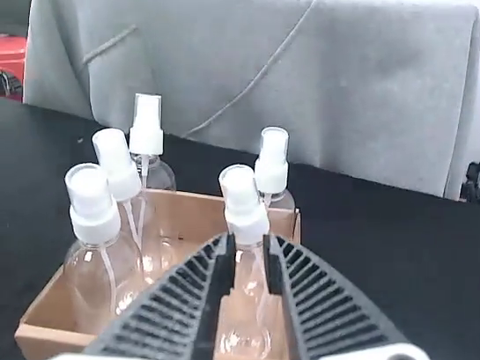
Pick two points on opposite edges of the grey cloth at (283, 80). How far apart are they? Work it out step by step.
True size ≈ 54.5 cm
Edges: (29, 49), (471, 103)
Size in the image = sqrt((471 - 29)^2 + (103 - 49)^2) = 445 px
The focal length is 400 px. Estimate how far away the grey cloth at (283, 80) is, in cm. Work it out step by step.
Distance from the camera = focal length * true size / size in the image = 400 * 54.5 / 445 = 49.0 cm
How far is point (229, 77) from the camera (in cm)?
47.1
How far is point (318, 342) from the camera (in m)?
0.084
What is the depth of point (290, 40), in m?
0.440
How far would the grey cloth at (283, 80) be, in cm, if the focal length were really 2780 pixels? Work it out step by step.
Distance from the camera = focal length * true size / size in the image = 2780 * 54.5 / 445 = 340.5 cm
